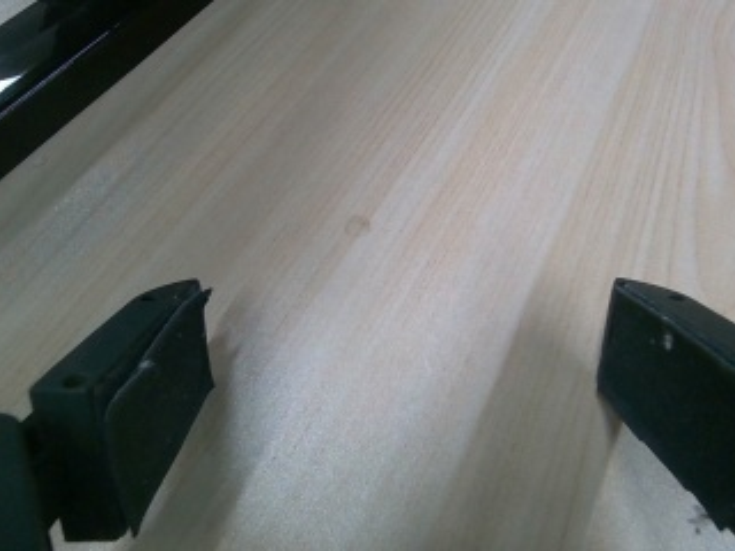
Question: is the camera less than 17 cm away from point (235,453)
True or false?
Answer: True.

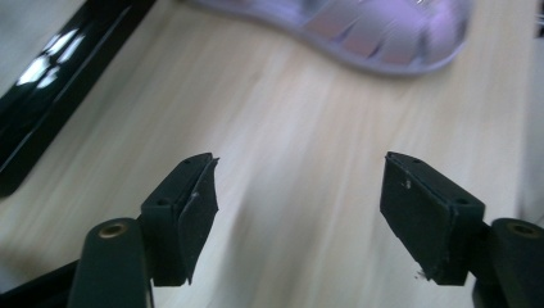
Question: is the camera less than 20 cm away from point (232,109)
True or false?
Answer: True.

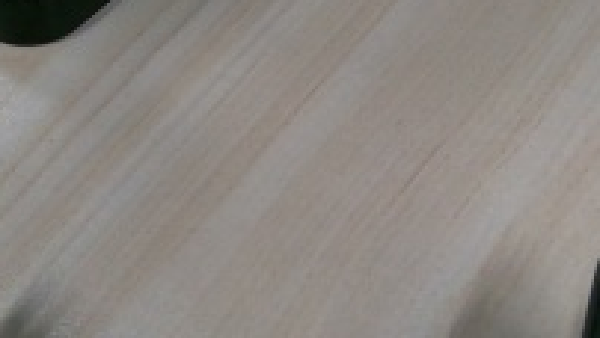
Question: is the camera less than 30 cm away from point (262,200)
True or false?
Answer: True.

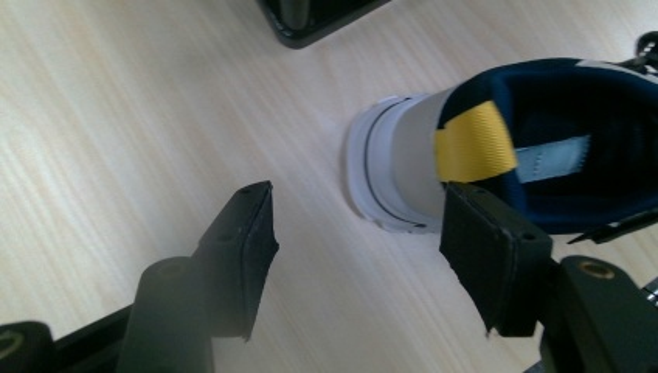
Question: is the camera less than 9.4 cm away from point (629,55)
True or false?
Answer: False.

